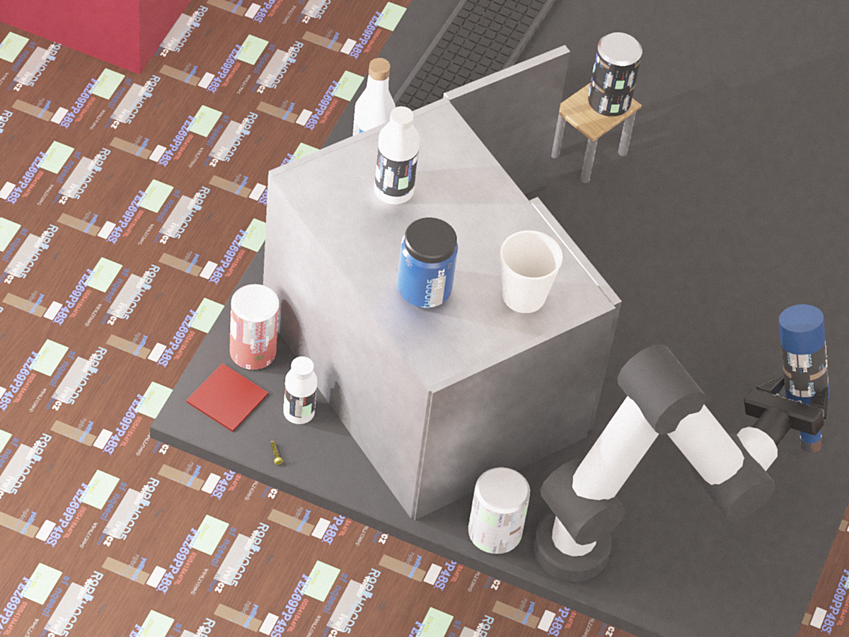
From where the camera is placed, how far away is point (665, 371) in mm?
3326

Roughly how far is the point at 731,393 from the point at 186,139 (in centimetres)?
151.8

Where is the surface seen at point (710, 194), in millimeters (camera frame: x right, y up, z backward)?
(439, 190, -3986)

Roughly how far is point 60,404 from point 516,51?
104.6 cm

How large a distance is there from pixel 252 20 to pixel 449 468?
1.80 m

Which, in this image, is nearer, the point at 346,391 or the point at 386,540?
the point at 346,391

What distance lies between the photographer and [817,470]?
3692 mm

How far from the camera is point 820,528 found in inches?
143.02

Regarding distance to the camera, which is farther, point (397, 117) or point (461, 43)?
point (461, 43)

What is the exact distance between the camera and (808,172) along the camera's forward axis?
4.03 metres

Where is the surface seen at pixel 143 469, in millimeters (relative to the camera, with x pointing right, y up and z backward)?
(-480, -258, -4451)

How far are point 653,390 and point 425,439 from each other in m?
0.32

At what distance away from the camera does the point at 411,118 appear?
3.42 meters

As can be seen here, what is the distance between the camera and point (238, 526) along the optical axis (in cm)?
439.7

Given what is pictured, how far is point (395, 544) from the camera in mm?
4400

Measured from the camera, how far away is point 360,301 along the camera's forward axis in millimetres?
3432

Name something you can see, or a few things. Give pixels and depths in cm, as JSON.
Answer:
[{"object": "cup", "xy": [528, 270], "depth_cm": 345.4}, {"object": "bottle", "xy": [397, 158], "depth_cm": 345.5}]

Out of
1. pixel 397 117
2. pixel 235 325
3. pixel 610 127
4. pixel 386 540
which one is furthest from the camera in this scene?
pixel 386 540
